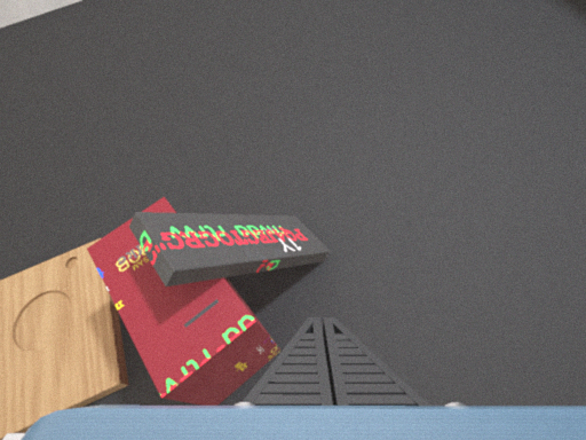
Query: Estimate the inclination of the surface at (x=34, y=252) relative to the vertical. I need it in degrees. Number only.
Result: 90
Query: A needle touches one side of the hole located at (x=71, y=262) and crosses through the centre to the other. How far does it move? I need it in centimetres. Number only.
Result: 1
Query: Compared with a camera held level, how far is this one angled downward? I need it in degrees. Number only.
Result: 58
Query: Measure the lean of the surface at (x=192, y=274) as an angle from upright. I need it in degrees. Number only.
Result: 1
